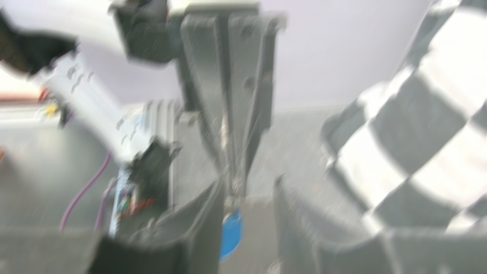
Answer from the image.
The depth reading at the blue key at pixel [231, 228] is 17 cm.
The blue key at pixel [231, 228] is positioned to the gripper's left.
